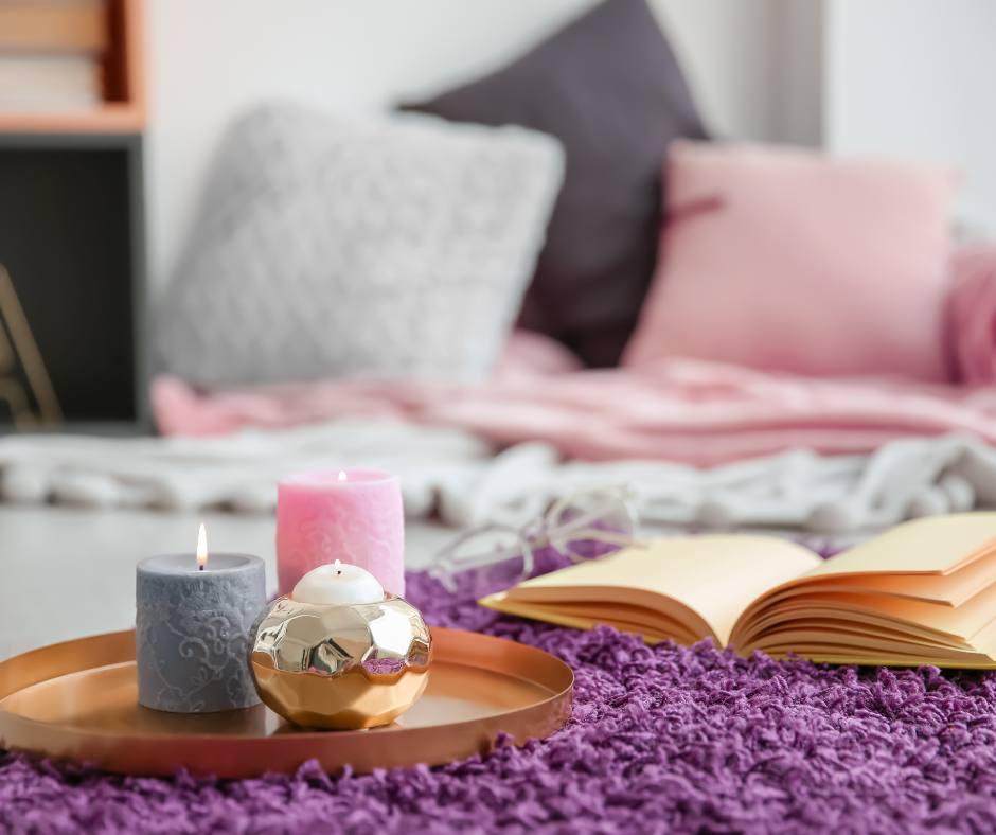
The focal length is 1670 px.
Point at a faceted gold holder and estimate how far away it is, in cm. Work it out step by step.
Location: (340, 660)
Edge pixels: (249, 662), (429, 660)
Span in pixels = sqrt((429 - 249)^2 + (662 - 660)^2) = 180 px
Physical span ≈ 8.1 cm
Depth = focal length * physical span / span in pixels = 1670 * 8.1 / 180 = 75.2 cm
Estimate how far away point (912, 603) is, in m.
0.88
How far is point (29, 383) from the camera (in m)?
2.01
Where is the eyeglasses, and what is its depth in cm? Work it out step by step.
Location: (552, 529)
Edge pixels: (429, 569), (635, 512)
Span in pixels = sqrt((635 - 429)^2 + (569 - 512)^2) = 214 px
Physical span ≈ 14.0 cm
Depth = focal length * physical span / span in pixels = 1670 * 14.0 / 214 = 109.3 cm
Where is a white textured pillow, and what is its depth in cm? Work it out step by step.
Location: (358, 250)
Edge pixels: (161, 307), (555, 193)
Span in pixels = sqrt((555 - 161)^2 + (307 - 193)^2) = 410 px
Physical span ≈ 46.5 cm
Depth = focal length * physical span / span in pixels = 1670 * 46.5 / 410 = 189.4 cm
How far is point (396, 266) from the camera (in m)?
1.86
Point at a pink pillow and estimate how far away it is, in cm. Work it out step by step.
Location: (798, 264)
Edge pixels: (661, 258), (944, 270)
Span in pixels = sqrt((944 - 661)^2 + (270 - 258)^2) = 283 px
Physical span ≈ 32.2 cm
Depth = focal length * physical span / span in pixels = 1670 * 32.2 / 283 = 190.0 cm
